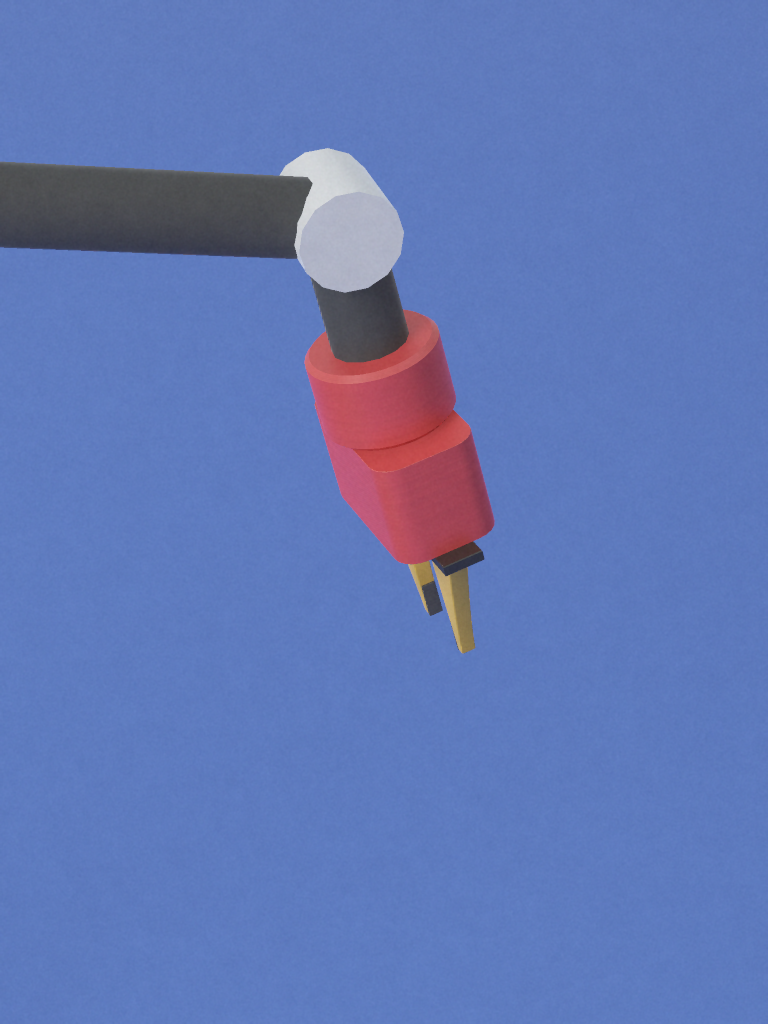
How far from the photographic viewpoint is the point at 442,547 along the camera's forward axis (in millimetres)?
1311

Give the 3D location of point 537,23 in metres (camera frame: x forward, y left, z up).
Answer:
(3.115, -0.185, 0.588)

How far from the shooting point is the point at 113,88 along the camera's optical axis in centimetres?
303.0

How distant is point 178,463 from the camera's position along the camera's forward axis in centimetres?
226.6

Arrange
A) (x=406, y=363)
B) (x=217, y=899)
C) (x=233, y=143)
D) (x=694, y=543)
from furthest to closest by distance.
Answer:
1. (x=233, y=143)
2. (x=694, y=543)
3. (x=217, y=899)
4. (x=406, y=363)

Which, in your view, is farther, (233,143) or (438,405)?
(233,143)

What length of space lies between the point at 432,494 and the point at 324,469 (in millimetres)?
948

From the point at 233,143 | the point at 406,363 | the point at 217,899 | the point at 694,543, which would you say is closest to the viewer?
the point at 406,363

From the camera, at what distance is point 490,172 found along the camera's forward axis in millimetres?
2751

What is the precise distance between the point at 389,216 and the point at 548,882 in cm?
64.8

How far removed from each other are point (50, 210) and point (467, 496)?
258 mm

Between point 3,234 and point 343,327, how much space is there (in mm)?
180

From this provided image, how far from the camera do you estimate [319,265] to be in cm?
124.5

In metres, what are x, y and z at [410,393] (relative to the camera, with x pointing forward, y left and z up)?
(1.285, -0.013, 0.059)

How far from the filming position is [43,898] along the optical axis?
1769 mm

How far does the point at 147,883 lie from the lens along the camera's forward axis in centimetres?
177.5

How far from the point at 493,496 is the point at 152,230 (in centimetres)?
99.1

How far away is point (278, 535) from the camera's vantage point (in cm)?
215.2

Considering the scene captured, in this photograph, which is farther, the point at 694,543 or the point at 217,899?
the point at 694,543

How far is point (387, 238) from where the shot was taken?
1.248 meters

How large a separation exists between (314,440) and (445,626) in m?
0.325

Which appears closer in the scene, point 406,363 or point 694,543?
point 406,363

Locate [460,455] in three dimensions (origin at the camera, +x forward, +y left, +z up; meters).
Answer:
(1.292, -0.038, 0.028)
